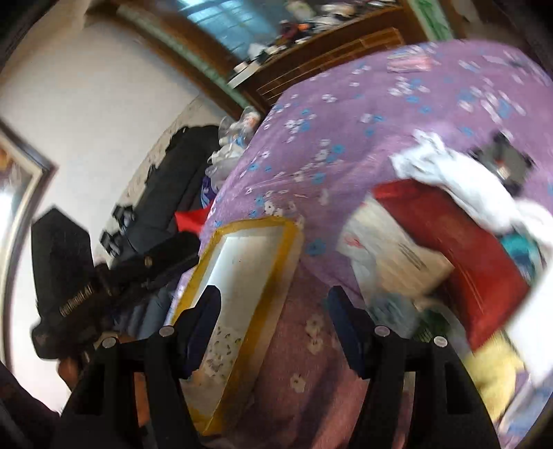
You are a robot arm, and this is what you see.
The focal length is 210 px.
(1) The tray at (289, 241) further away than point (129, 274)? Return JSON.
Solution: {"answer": true}
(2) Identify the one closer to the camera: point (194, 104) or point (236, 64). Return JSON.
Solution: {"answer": "point (236, 64)"}
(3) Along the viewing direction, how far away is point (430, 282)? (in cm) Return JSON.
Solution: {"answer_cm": 12.3}
